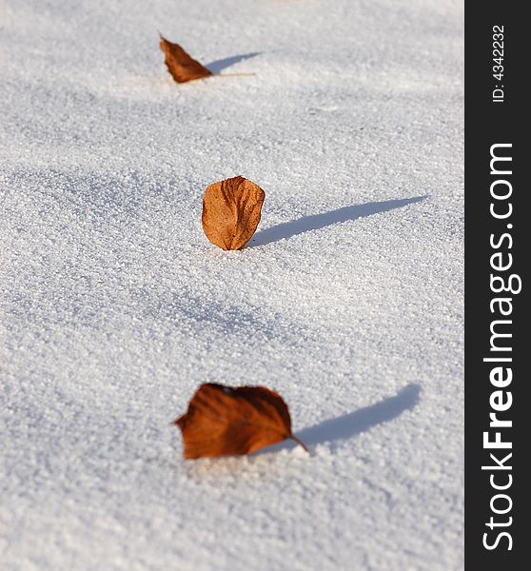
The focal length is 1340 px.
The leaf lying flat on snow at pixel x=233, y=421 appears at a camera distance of 0.67 m.
